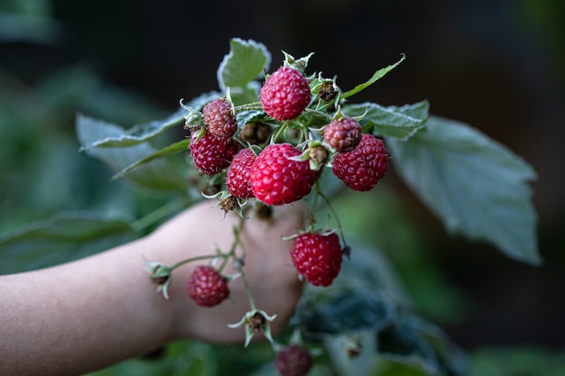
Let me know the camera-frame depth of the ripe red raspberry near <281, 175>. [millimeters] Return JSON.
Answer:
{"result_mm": 294}
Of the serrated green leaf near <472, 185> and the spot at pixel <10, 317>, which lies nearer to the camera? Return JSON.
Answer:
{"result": "spot at pixel <10, 317>"}
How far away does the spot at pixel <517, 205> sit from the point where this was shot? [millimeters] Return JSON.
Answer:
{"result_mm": 419}
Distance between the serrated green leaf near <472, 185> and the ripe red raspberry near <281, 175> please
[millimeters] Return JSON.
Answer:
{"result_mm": 147}
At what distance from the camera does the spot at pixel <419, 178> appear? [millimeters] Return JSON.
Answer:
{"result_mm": 413}
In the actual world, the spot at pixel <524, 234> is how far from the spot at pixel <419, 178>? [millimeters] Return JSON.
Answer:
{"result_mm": 50}
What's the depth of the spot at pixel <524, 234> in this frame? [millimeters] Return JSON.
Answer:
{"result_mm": 417}
